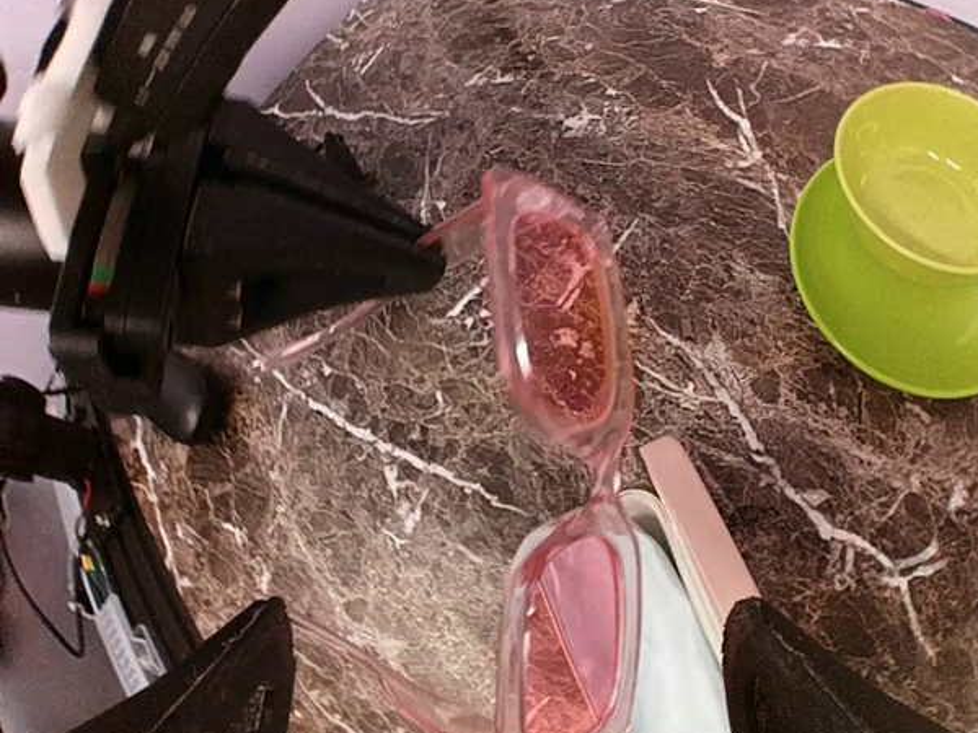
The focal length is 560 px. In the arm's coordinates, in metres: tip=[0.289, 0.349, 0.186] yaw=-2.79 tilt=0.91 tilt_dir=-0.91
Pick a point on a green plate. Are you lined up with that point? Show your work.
Green plate: pixel (957, 341)
Spot straight below the gripper: (643, 598)
Offset right in the image ≈ 0.174 m
Offset up in the image ≈ 0.100 m
Image right, in the arm's axes = (cos(yaw), sin(yaw)) = (cos(-2.79), sin(-2.79)) = (-0.939, -0.344)
Image up, in the arm's axes = (-sin(yaw), cos(yaw)) = (0.344, -0.939)
Move = offset right × image right + offset up × image up = 0.174 × (-0.939, -0.344) + 0.100 × (0.344, -0.939) = (-0.129, -0.154) m
New position = tip + move = (0.289, 0.349) + (-0.129, -0.154) = (0.160, 0.195) m
Distance to move = √((-0.129)² + (-0.154)²) = 0.201 m
Lined up (within 0.02 m)? 0.201 ≥ 0.02, so no
